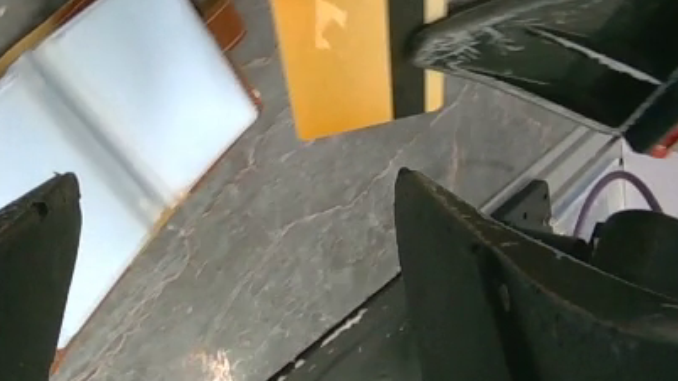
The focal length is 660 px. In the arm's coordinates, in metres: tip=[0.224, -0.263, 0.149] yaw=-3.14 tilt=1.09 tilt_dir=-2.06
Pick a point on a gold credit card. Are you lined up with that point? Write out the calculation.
Gold credit card: pixel (358, 16)
Where the gripper would land if lowered vertically: (8, 168)
Error right in the image ~ 0.062 m
Error up in the image ~ 0.049 m
Image right, in the arm's axes = (cos(yaw), sin(yaw)) = (cos(-3.14), sin(-3.14)) = (-1.000, -0.002)
Image up, in the arm's axes = (-sin(yaw), cos(yaw)) = (0.002, -1.000)
Move = error right * image right + error up * image up = 0.062 * (-1.000, -0.002) + 0.049 * (0.002, -1.000) = (-0.062, -0.049) m
Goal = tip + move = (0.224, -0.263) + (-0.062, -0.049) = (0.162, -0.312) m
Length of the move = sqrt((-0.062)**2 + (-0.049)**2) = 0.079 m
Lined up (within 0.02 m)? 0.079 >= 0.02, so no
